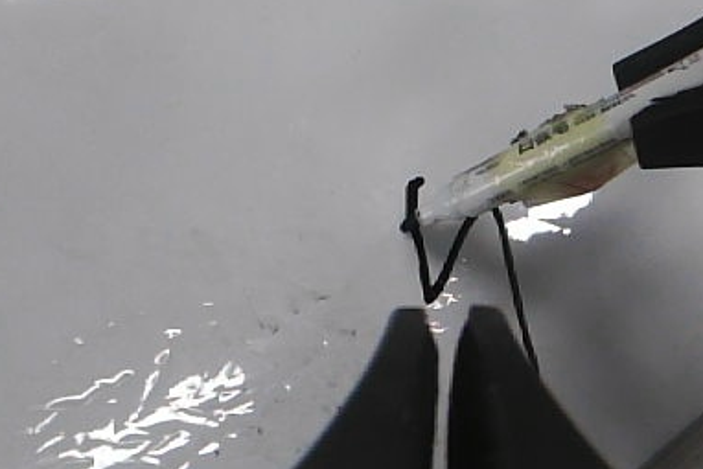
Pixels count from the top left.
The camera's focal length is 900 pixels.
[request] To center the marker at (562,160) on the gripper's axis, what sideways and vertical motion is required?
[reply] right: 1.5 inches, down: 1.5 inches
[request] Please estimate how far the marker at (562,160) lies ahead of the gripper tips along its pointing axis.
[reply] around 6.3 inches
